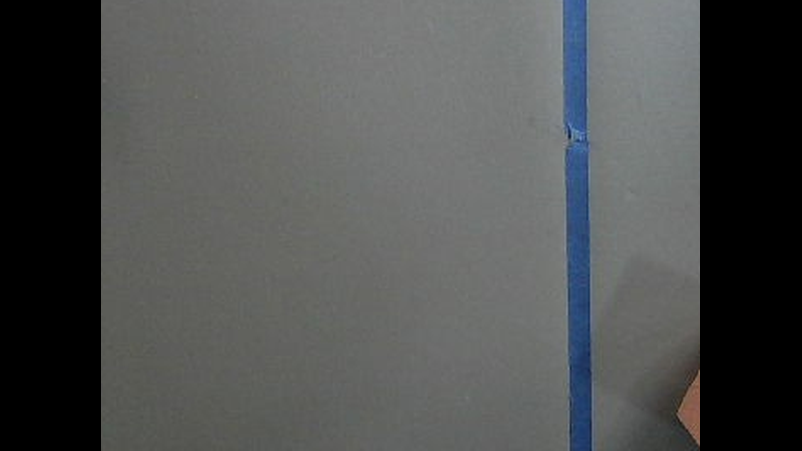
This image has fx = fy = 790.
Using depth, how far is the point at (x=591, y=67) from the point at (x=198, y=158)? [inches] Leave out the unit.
6.9
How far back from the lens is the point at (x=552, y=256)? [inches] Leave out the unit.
13.6
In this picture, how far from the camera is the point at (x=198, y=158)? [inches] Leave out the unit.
13.7
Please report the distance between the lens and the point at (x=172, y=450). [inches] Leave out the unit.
14.5
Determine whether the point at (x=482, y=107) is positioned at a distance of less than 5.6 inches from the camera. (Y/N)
N
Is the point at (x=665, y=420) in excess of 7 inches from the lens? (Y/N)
Y
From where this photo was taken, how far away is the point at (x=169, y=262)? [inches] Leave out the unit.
14.0
